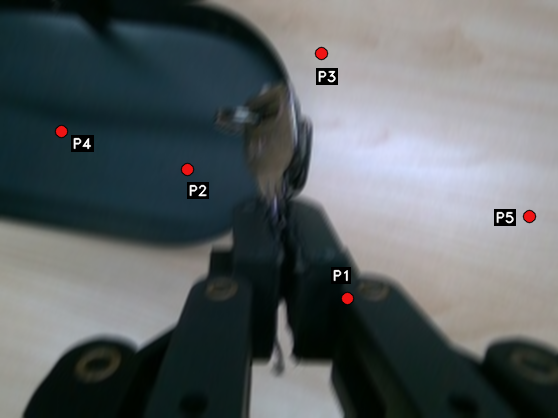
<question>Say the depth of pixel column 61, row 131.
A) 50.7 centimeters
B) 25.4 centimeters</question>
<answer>B)</answer>
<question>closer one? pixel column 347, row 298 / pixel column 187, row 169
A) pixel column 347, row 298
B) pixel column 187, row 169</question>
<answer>A)</answer>
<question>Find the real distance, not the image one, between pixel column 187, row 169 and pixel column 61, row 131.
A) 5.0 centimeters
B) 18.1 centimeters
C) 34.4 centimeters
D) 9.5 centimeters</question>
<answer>D)</answer>
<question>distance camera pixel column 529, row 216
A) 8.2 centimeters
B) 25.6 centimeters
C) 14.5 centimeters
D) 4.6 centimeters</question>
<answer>B)</answer>
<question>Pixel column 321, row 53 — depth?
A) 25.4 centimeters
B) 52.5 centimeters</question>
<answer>A)</answer>
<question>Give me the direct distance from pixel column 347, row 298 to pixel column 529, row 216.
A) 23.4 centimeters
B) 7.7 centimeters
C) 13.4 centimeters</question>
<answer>A)</answer>
